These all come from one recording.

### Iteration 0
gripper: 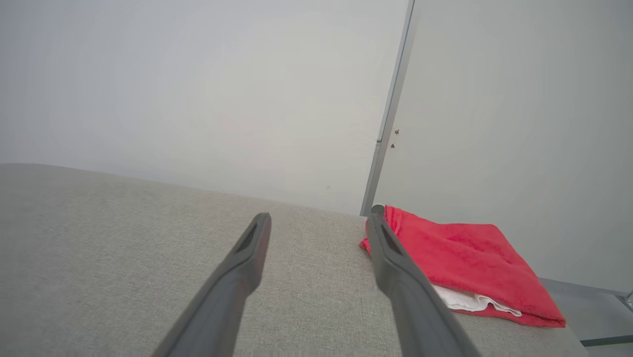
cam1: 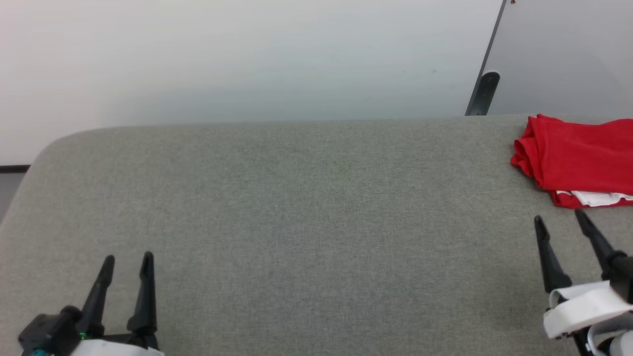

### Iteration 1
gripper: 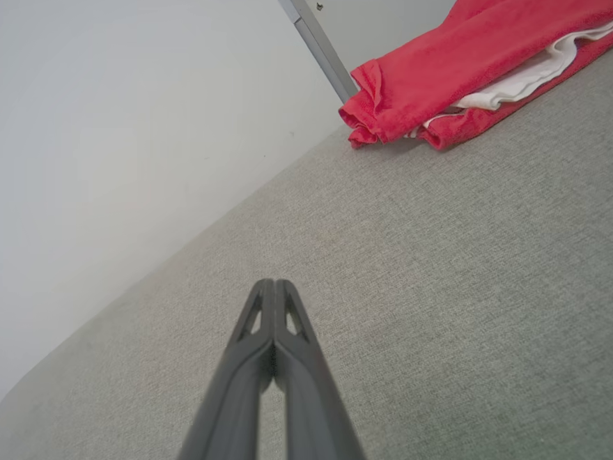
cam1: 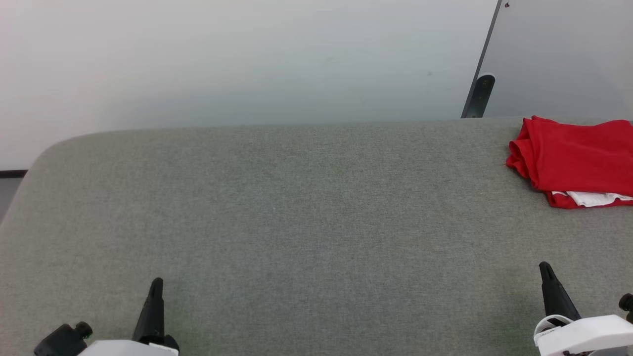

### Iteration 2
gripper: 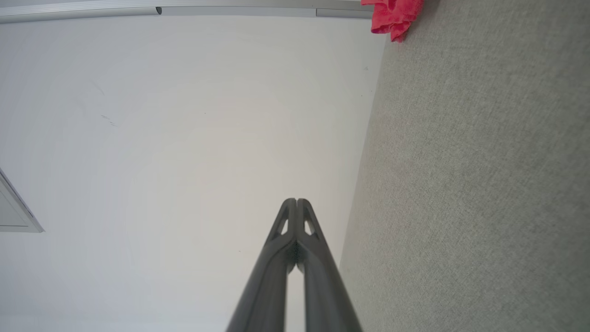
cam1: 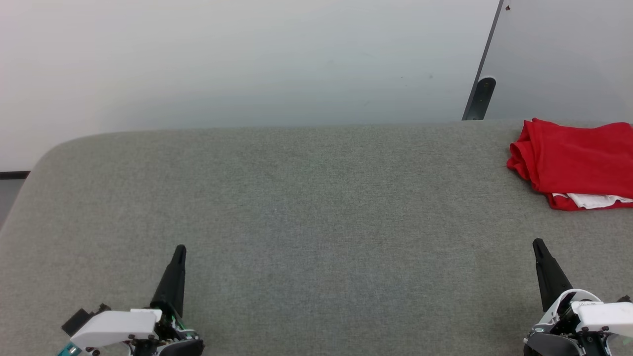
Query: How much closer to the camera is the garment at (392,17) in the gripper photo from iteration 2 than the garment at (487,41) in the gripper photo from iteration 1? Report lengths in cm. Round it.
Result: 5 centimetres
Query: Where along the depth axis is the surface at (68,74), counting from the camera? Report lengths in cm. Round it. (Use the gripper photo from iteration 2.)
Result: Approximately 44 centimetres
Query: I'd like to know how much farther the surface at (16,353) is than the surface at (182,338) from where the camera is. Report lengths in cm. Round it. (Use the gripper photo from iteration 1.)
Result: Approximately 31 centimetres
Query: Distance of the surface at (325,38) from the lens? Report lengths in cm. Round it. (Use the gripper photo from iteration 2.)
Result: Approximately 47 centimetres
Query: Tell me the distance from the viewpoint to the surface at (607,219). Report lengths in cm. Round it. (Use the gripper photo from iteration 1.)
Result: Approximately 16 centimetres
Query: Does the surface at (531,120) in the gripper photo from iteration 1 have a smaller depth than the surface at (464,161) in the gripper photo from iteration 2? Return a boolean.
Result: False
